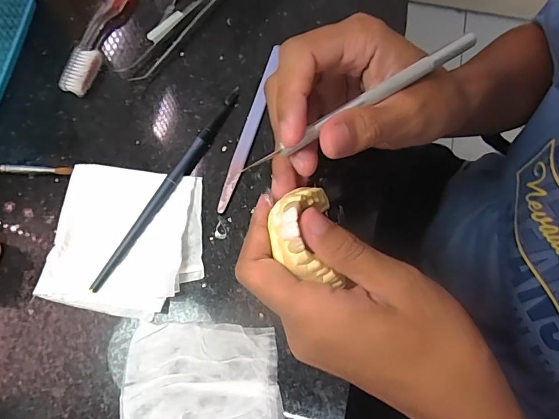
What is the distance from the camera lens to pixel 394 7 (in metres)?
0.32

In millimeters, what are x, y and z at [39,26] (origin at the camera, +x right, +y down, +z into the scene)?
(-194, -148, 321)

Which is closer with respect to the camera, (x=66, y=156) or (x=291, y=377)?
(x=291, y=377)

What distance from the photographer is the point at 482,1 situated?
1230 millimetres

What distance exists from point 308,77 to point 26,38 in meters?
0.26

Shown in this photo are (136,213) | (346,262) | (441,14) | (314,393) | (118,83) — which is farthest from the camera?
(441,14)

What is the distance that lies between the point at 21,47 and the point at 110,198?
152mm

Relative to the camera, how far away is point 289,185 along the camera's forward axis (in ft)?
0.70

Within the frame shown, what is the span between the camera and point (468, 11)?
4.103 feet

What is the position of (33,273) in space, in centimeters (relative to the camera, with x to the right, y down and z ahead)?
(-15.9, 4.1, 25.7)

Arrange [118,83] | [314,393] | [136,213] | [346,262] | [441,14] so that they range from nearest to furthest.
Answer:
[346,262]
[314,393]
[136,213]
[118,83]
[441,14]

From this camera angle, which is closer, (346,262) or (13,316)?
(346,262)

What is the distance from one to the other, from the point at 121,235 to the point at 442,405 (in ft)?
0.68

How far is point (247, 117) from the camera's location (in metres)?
0.29

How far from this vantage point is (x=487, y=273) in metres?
0.39

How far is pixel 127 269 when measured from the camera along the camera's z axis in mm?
250

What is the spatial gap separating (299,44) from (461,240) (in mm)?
326

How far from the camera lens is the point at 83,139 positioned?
287 mm

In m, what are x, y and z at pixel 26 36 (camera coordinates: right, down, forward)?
(-0.198, -0.135, 0.311)

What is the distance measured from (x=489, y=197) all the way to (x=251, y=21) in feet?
0.98

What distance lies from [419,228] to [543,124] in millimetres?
163

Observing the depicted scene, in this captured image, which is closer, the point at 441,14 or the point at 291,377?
the point at 291,377

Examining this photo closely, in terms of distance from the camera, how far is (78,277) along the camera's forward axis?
245 millimetres
